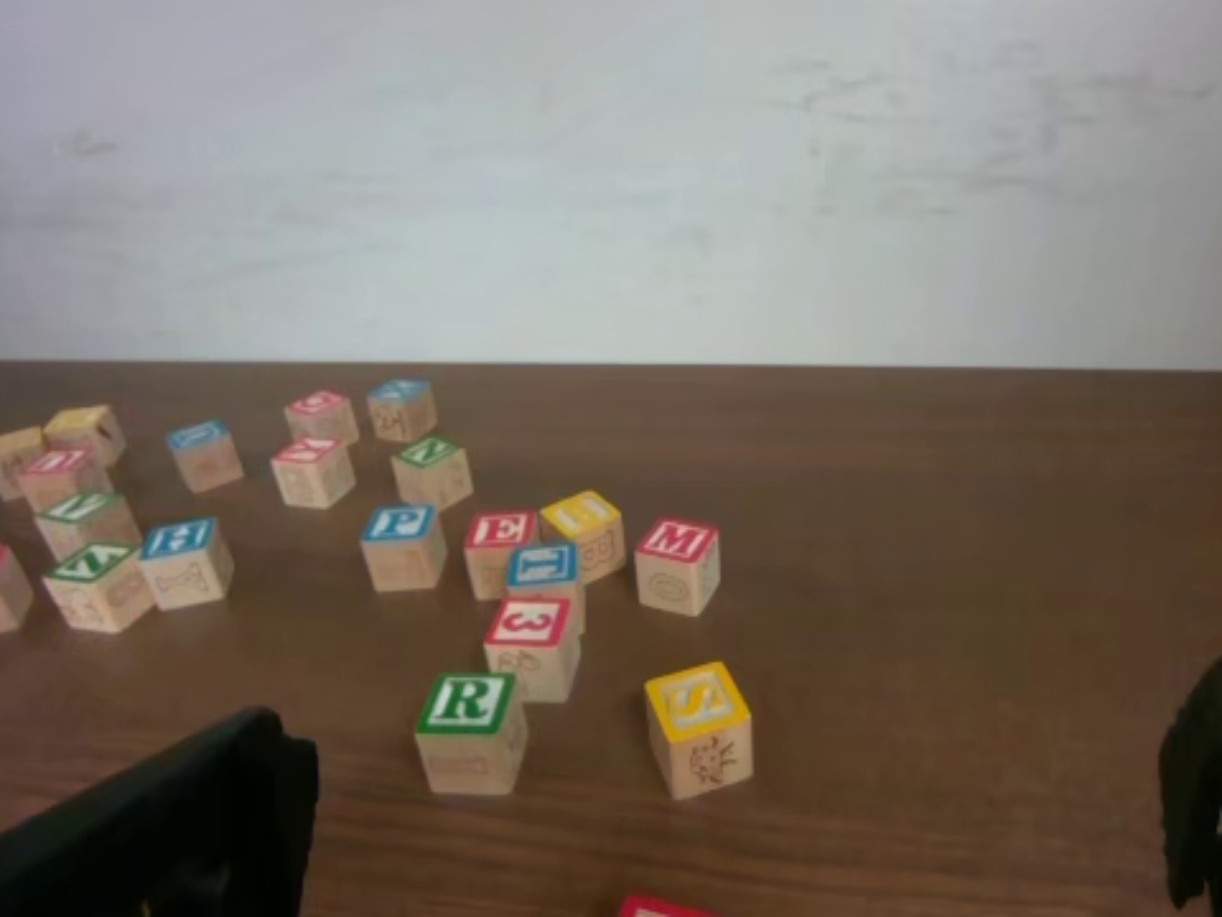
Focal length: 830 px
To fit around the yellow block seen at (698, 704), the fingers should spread 29 mm.
